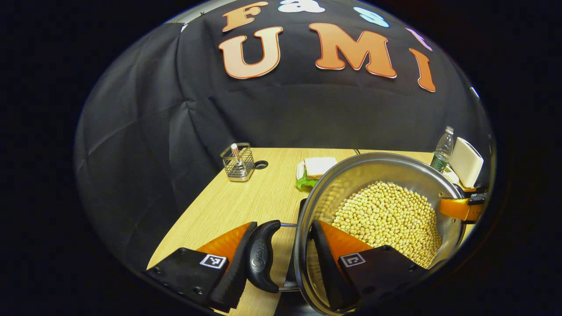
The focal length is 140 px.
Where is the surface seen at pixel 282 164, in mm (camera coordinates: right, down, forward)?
(3, 21, 476)

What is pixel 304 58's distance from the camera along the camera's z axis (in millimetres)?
368

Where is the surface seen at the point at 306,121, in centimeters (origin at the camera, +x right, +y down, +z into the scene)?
(10.5, -17.4, 54.2)

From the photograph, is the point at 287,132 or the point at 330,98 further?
the point at 287,132

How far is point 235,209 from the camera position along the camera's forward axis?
0.295 m

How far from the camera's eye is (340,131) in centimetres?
52.7

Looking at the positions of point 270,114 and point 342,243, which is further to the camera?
point 270,114

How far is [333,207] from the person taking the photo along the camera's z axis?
179 millimetres

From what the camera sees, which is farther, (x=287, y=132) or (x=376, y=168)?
(x=287, y=132)

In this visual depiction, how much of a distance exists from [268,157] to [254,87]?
1.096ft

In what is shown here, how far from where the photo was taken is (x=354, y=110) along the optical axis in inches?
17.72

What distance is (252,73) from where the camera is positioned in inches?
17.55

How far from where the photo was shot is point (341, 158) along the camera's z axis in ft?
1.637

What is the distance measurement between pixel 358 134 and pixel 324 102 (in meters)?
0.204

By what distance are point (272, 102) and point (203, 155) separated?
1.470ft

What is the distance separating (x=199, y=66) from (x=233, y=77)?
229 mm

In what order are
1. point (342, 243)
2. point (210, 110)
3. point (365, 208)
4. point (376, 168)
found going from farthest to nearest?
point (210, 110), point (376, 168), point (365, 208), point (342, 243)

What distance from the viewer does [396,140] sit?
18.18 inches

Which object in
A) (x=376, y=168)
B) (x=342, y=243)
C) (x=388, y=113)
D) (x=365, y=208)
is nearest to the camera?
(x=342, y=243)

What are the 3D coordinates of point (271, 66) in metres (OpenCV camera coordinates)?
(-0.038, -0.397, 0.414)

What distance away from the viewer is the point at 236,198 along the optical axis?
32.9 cm

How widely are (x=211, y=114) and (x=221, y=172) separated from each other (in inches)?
14.61

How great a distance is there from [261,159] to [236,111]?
0.304 m
